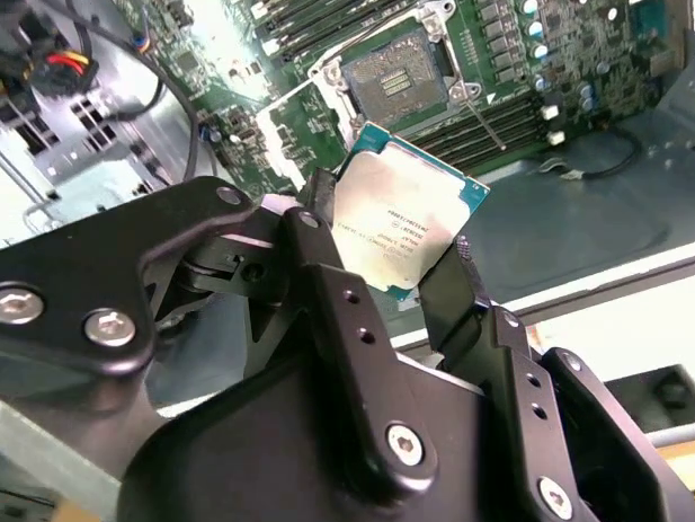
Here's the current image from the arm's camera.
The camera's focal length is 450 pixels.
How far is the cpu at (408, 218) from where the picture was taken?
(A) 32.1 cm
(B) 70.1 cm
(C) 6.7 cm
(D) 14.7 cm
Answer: (D) 14.7 cm
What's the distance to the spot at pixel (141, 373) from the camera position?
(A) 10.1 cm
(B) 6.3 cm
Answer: (B) 6.3 cm
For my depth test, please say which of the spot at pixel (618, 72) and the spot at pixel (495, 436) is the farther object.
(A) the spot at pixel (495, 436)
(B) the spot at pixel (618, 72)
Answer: (B) the spot at pixel (618, 72)
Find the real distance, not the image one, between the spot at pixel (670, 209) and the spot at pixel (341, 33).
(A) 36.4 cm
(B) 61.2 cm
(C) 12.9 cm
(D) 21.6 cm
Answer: (D) 21.6 cm
